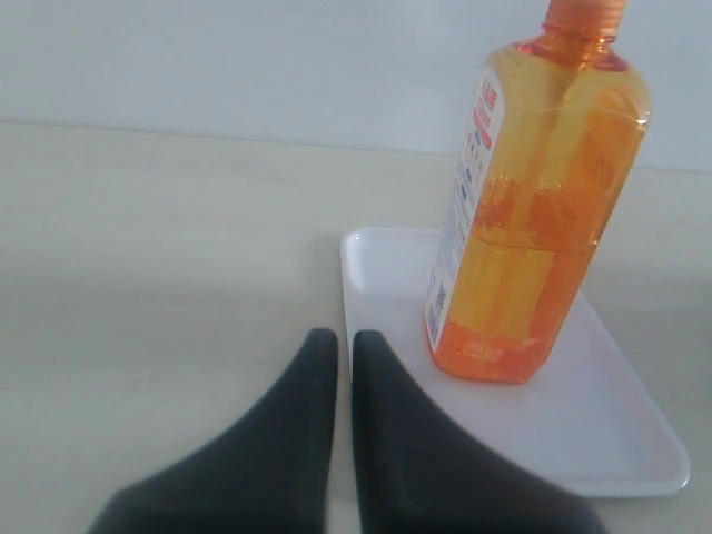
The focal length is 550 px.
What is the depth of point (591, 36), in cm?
27.3
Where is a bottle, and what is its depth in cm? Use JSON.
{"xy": [562, 110], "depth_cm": 27.0}
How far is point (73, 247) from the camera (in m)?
0.461
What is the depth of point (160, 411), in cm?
33.0
